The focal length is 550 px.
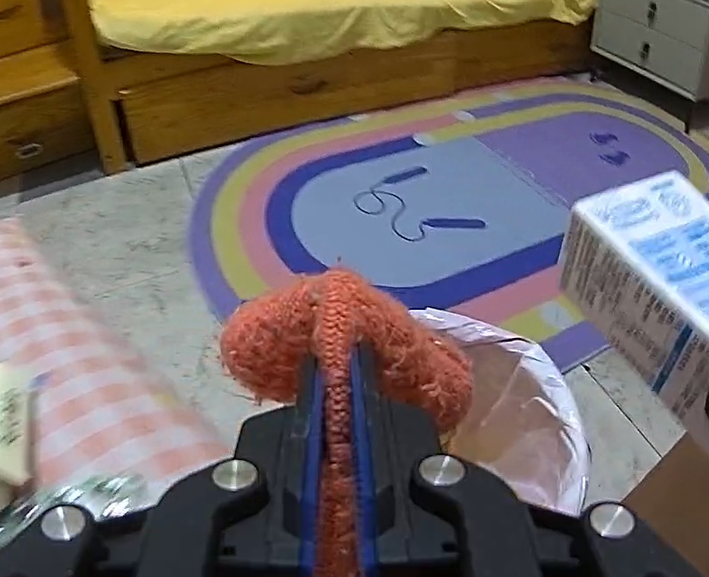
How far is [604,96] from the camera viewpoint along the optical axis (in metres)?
1.560

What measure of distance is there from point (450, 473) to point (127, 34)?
1.236 metres

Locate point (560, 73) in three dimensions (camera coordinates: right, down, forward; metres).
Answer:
(0.710, -0.712, 1.656)

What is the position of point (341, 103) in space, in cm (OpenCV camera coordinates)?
(-3.2, -49.1, 139.2)

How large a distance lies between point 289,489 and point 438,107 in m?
1.511

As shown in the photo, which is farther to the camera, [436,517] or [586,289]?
[586,289]

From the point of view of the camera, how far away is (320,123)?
1.402m

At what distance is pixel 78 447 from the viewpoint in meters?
0.251

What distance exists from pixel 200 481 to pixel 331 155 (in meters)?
1.255

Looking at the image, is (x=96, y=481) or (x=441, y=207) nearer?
(x=96, y=481)

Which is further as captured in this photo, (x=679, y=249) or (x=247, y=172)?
(x=247, y=172)

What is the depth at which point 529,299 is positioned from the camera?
921 millimetres

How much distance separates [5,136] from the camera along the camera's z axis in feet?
3.810

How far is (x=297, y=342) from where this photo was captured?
0.125 m

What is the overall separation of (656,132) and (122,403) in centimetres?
159.5

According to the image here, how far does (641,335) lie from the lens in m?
0.162

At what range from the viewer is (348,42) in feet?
4.139
